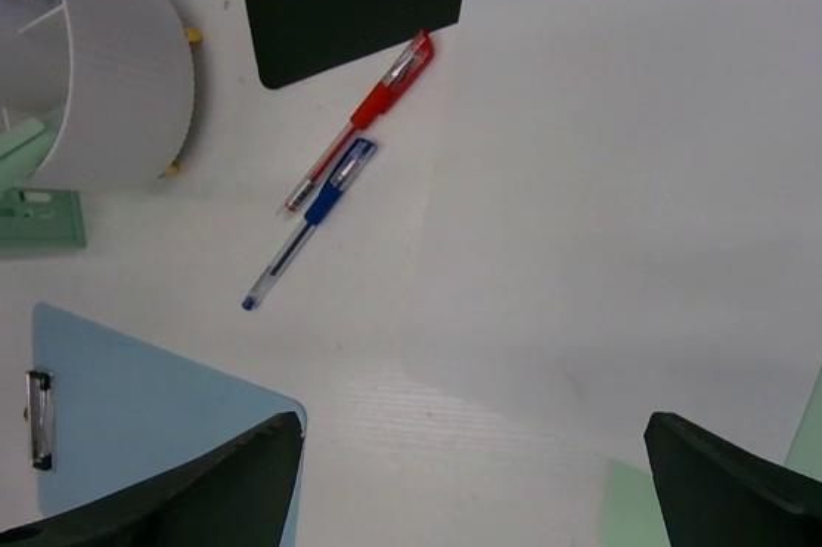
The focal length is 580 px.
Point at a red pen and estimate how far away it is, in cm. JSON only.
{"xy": [418, 55], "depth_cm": 31.6}
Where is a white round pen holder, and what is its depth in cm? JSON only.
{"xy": [129, 99], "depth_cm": 33.4}
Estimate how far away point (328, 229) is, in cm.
36.6
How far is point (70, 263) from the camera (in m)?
0.480
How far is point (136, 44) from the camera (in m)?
0.330
